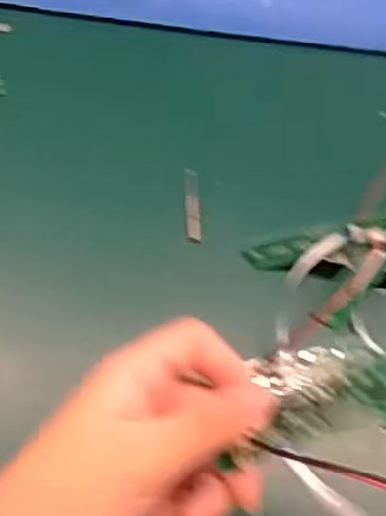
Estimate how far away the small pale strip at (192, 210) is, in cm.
46.5
